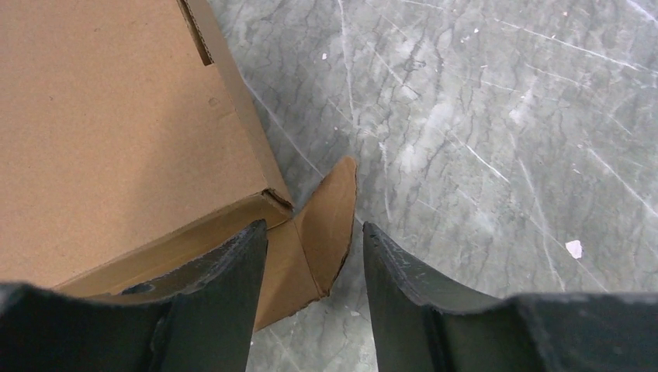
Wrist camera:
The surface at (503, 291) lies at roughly 18.0 cm from the camera.
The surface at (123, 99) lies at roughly 13.9 cm from the camera.
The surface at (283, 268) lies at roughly 16.8 cm from the camera.
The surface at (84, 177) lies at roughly 13.4 cm from the camera.
